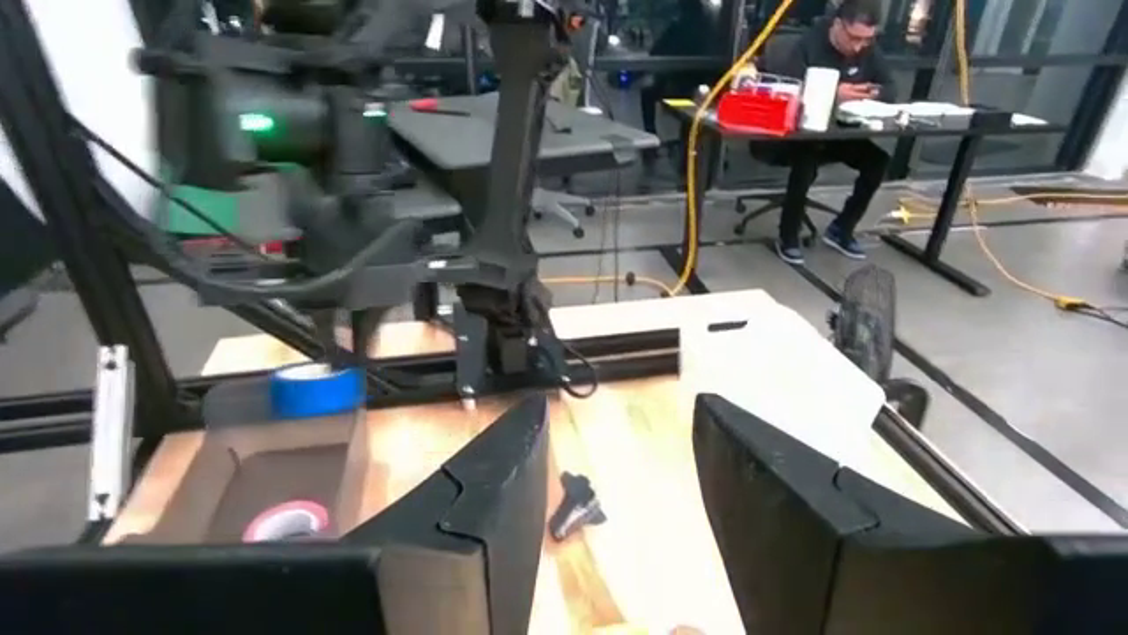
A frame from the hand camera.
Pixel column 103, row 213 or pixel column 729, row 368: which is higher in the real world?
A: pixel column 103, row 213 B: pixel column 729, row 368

A: pixel column 103, row 213

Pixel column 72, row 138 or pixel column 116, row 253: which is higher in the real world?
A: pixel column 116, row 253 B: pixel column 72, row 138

B: pixel column 72, row 138

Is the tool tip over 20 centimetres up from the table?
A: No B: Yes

B: Yes

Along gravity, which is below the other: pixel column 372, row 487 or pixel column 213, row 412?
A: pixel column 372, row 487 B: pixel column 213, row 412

A: pixel column 372, row 487

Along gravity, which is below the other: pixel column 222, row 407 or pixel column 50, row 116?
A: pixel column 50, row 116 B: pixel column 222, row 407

B: pixel column 222, row 407

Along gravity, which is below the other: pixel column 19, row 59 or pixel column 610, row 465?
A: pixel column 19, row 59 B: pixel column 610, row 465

B: pixel column 610, row 465

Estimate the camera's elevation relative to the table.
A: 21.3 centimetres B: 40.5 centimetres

B: 40.5 centimetres

